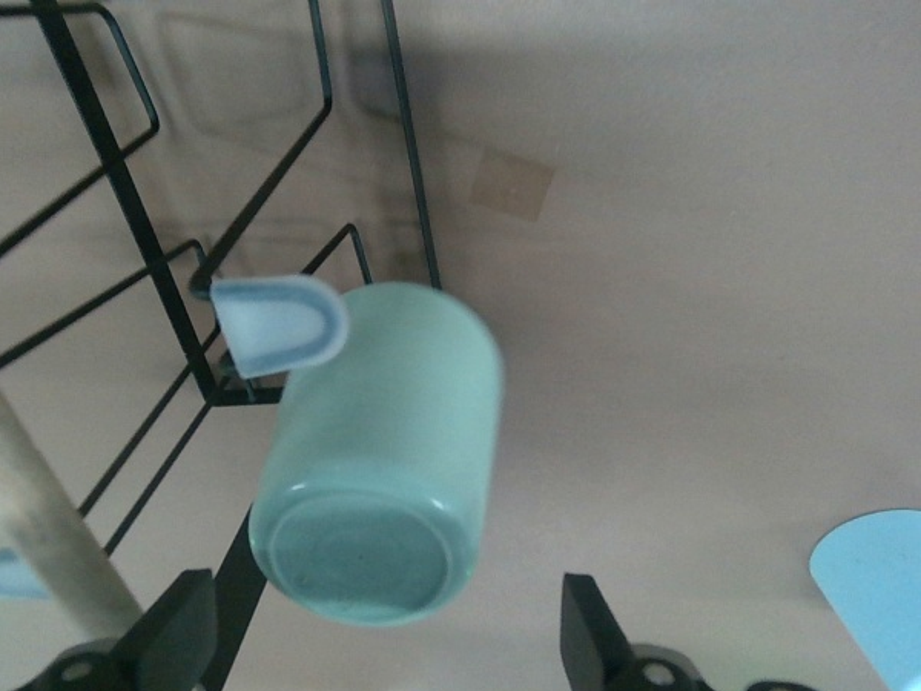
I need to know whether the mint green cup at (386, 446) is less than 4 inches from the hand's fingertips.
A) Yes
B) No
A
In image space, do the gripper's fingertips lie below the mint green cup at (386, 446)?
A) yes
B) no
A
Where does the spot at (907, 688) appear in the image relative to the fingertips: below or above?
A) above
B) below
B
